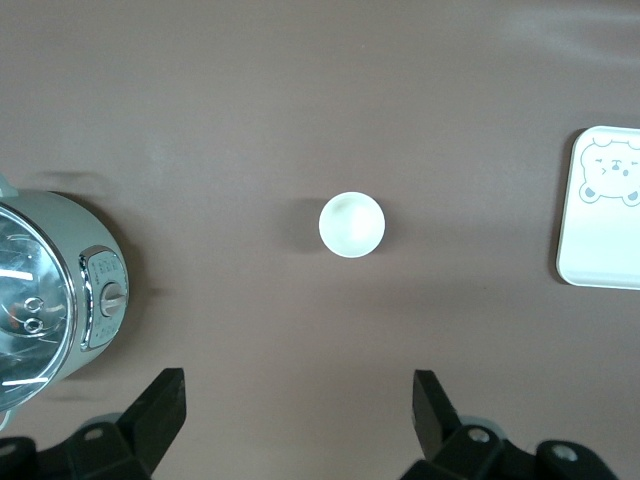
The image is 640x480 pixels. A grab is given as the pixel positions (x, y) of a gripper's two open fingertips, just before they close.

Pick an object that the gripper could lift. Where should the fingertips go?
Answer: [[333, 255], [365, 192]]

